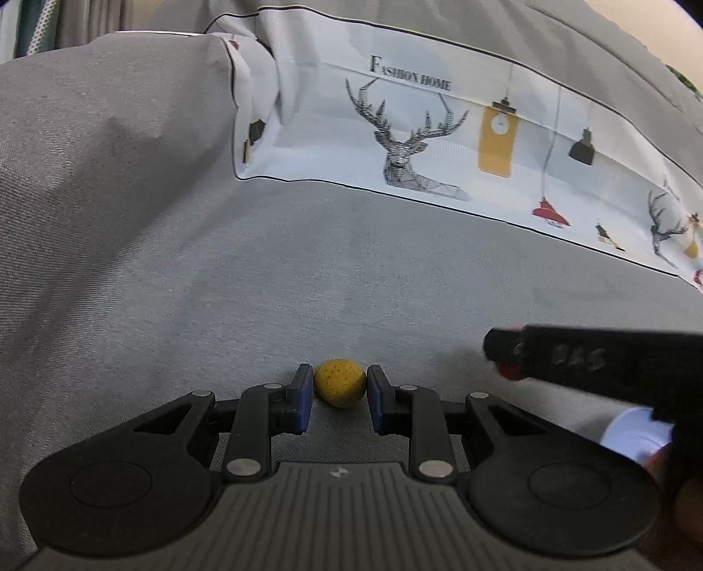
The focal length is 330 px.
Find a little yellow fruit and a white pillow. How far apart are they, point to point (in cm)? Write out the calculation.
Little yellow fruit: at (341, 383), depth ≈ 14.2 cm
White pillow: at (440, 131), depth ≈ 43.7 cm
Offset across the image ≈ 32.1 cm
Depth offset = 43.7 - 14.2 = 29.5 cm
Distance = √(offset across the image² + depth offset²) = √(32.1² + 29.5²) = 43.6 cm
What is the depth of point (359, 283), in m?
0.25
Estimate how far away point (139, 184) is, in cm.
17.0
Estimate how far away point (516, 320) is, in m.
0.25
